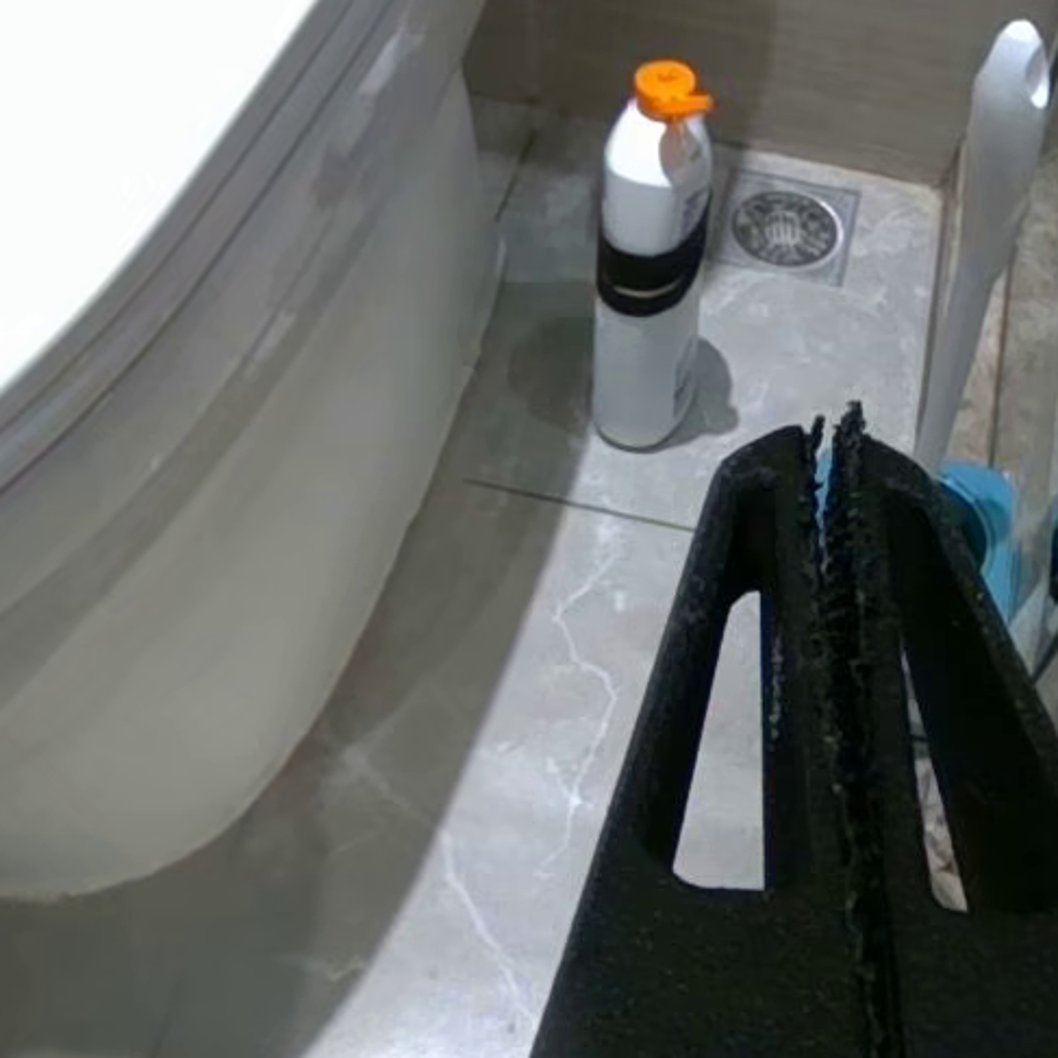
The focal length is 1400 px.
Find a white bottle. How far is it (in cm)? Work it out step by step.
Pixel: (652, 285)
Edge pixels: (595, 249), (705, 257)
Apparent size = sqrt((705 - 595)^2 + (257 - 249)^2) = 110 px
True size: about 5.7 cm
Depth = focal length * true size / apparent size = 1400 * 5.7 / 110 = 72.5 cm
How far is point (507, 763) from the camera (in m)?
0.685
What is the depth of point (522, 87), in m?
0.952
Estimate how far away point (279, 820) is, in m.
0.660
